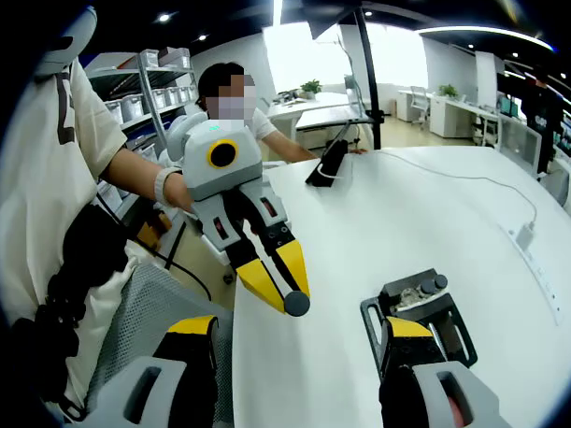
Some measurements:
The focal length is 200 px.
**How far back from the lens is the spot at column 325, row 61?**
304 cm.

**If I'm looking through this camera, how far away is the spot at column 393, row 286?**
20 cm.

**What is the Euclidean distance between the spot at column 322, row 221 and the spot at column 146, row 141?**
201 cm.

**Could you estimate how far the spot at column 273, row 64 is from the camera?**
321 cm.

**Depth check: is the spot at column 303, row 76 in front of the spot at column 274, row 111 from the camera's point of view? Answer yes or no.**
No.

**Is it the spot at column 146, row 141 or the spot at column 322, row 221 that's closer to the camera?**
The spot at column 322, row 221.

**How far do you reckon the spot at column 273, row 64 is from the spot at column 303, row 76?**
66 cm.

